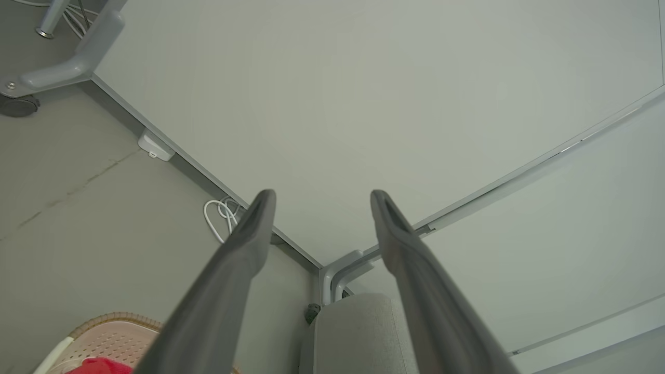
Quick one: depth of the basket at column 111, row 332?

13.4 inches

How far off is the spot at column 560, row 208 from whoever took this picture?

33.1 inches

hey which is further back, the spot at column 82, row 304 or the spot at column 388, row 51

the spot at column 388, row 51

